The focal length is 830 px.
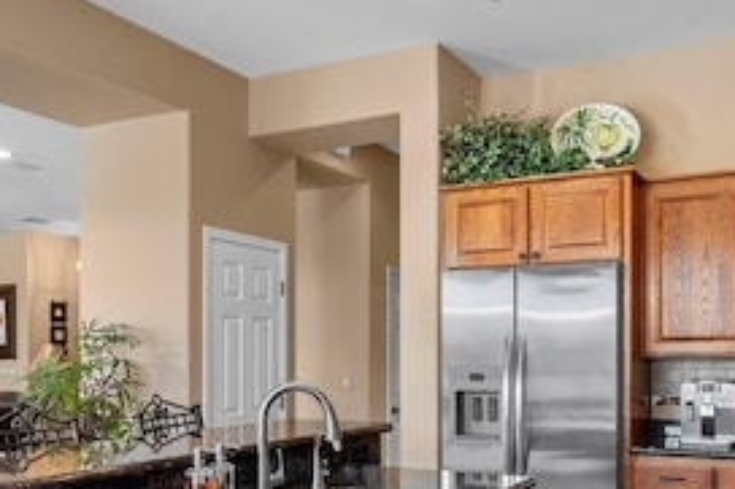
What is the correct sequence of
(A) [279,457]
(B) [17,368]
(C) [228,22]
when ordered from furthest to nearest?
(B) [17,368], (C) [228,22], (A) [279,457]

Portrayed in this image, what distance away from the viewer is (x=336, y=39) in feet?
15.1

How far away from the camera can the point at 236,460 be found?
8.13 ft

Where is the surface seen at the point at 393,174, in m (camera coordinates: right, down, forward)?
(0.21, -0.57, 7.21)

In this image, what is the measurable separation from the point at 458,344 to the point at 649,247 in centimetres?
109

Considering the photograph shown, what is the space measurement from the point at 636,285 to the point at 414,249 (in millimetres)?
1177

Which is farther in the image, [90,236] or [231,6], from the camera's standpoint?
[90,236]

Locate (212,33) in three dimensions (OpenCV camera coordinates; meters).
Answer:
(-0.83, -1.09, 4.55)

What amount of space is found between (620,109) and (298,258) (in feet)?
10.6

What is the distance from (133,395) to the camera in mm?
4625

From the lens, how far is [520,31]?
4462 millimetres

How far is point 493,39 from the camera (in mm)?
4577

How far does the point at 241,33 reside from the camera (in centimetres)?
455

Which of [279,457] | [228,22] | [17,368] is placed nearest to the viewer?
[279,457]

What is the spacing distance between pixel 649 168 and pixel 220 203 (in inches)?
96.2

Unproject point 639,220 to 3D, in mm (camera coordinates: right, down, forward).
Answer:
(1370, -103, 4245)

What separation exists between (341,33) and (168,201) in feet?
4.35

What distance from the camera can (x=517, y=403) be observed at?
13.4 ft

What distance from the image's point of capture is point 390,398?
7052 millimetres

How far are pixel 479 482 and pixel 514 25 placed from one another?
2.58 meters

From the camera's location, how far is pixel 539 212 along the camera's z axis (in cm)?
430

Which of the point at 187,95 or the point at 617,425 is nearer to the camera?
the point at 617,425
